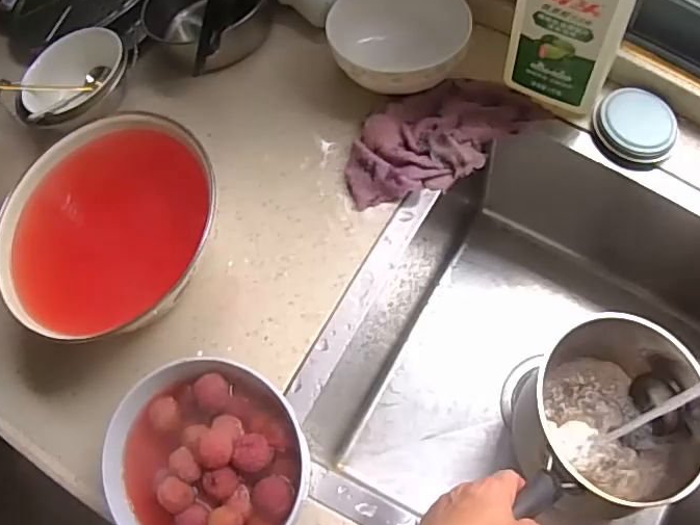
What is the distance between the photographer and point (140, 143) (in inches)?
19.12

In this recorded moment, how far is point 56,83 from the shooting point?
626 mm

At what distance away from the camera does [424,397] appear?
0.665m

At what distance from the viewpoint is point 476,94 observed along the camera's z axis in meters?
0.600

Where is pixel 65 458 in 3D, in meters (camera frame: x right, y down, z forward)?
(-0.245, 0.154, 0.483)

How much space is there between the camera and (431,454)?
641mm

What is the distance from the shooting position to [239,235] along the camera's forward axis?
0.556 metres

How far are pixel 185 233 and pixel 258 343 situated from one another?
0.365 feet

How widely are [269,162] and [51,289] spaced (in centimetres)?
22.8

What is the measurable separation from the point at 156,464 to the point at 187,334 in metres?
0.131

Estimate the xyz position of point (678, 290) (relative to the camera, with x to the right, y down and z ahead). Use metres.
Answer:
(0.389, 0.025, 0.690)

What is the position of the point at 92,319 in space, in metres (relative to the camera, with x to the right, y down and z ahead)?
(-0.197, 0.037, 0.458)

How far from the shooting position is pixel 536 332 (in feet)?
2.261

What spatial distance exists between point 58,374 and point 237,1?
420mm

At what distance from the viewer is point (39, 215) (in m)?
0.485

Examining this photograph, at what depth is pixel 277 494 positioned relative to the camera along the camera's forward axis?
1.332 feet
